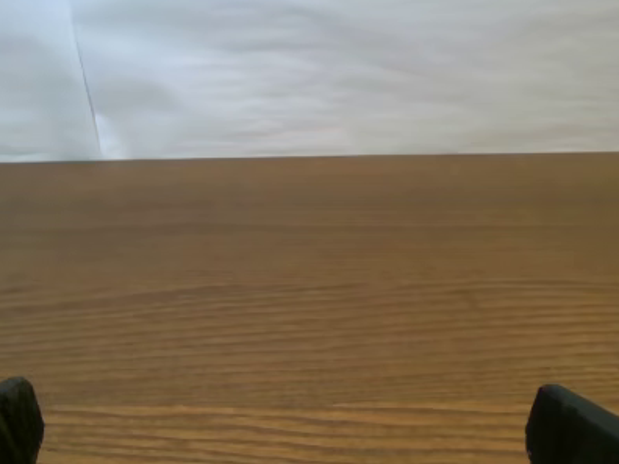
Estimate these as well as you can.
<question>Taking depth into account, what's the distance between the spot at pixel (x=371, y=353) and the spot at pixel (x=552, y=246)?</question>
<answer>21.7 cm.</answer>
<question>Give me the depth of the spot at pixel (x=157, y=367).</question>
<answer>32.9 cm.</answer>
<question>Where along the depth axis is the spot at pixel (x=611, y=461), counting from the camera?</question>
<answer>7.5 cm.</answer>
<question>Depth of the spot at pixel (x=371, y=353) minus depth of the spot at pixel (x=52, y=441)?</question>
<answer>6.4 cm.</answer>
